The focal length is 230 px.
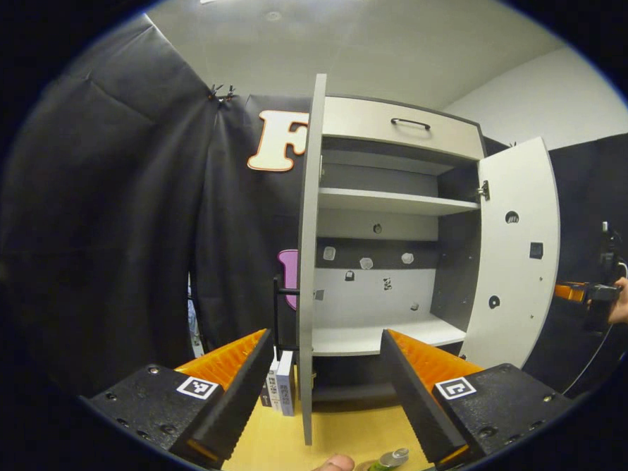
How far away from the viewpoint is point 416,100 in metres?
1.766

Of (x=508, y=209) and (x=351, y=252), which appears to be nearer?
(x=508, y=209)

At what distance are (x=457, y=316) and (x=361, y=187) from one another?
58.3cm

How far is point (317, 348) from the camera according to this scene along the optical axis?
1.663 feet

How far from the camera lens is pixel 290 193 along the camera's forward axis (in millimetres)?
823

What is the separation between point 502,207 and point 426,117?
0.340 meters

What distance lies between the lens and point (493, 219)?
44.0 cm

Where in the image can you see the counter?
(273,443)

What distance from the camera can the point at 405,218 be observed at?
739 mm

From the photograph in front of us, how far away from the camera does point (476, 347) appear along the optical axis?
0.418 meters

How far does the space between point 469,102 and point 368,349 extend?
2.390 metres

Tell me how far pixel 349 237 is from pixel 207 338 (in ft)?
2.346

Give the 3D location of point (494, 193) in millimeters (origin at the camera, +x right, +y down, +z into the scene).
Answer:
(460, -123, 433)

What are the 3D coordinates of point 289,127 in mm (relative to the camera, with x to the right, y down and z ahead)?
(-105, -490, 804)

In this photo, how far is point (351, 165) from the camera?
737 millimetres

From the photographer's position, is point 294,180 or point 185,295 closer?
point 185,295

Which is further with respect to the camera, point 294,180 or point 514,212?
point 294,180

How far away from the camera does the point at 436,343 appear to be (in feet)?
1.607
